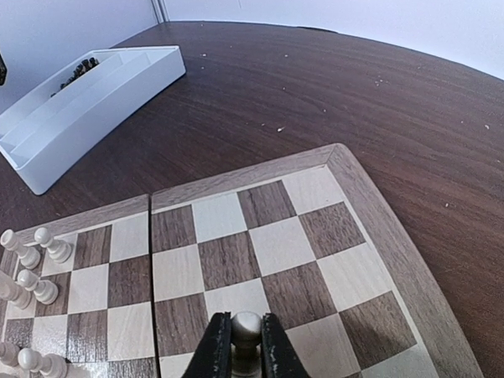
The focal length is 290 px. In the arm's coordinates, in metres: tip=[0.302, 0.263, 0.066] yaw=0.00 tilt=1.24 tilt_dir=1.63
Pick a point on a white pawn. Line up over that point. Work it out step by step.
White pawn: pixel (44, 289)
Going straight down, the gripper lands at: (244, 327)
Error right in the picture ≈ -0.127 m
Error up in the picture ≈ 0.022 m
Picture right, in the arm's axes = (cos(yaw), sin(yaw)) = (cos(0.00), sin(0.00)) = (1.000, 0.000)
Picture up, in the arm's axes = (-sin(yaw), cos(yaw)) = (0.000, 1.000)
Move = error right × picture right + error up × picture up = -0.127 × (1.000, 0.000) + 0.022 × (0.000, 1.000) = (-0.127, 0.022) m
New position = tip + move = (0.302, 0.263) + (-0.127, 0.022) = (0.175, 0.285) m
Distance to move = √((-0.127)² + 0.022²) = 0.129 m
Lined up before the move (within 0.02 m)? 0.129 ≥ 0.02, so no
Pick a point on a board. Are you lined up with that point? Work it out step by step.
Board: pixel (294, 237)
Going straight down, the gripper lands at: (244, 327)
Error right in the picture ≈ 0.023 m
Error up in the picture ≈ 0.056 m
Picture right, in the arm's axes = (cos(yaw), sin(yaw)) = (cos(0.00), sin(0.00)) = (1.000, 0.000)
Picture up, in the arm's axes = (-sin(yaw), cos(yaw)) = (0.000, 1.000)
Move = error right × picture right + error up × picture up = 0.023 × (1.000, 0.000) + 0.056 × (0.000, 1.000) = (0.023, 0.056) m
New position = tip + move = (0.302, 0.263) + (0.023, 0.056) = (0.325, 0.319) m
Distance to move = √(0.023² + 0.056²) = 0.061 m
Lined up (within 0.02 m)? 0.061 ≥ 0.02, so no
